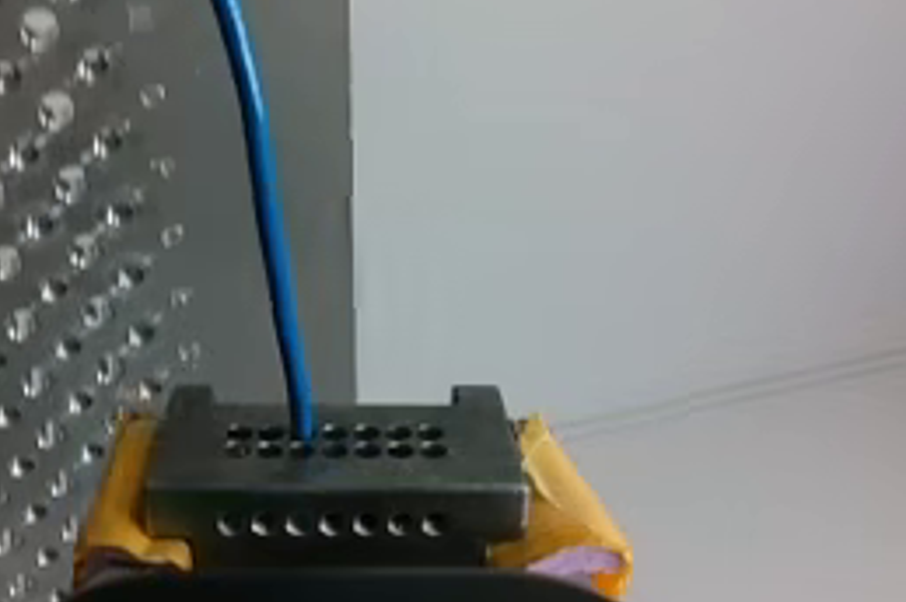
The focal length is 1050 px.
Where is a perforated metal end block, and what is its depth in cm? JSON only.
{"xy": [400, 491], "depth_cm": 11.1}
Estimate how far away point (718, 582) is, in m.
1.13
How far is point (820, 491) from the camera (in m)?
1.23
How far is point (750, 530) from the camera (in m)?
1.18
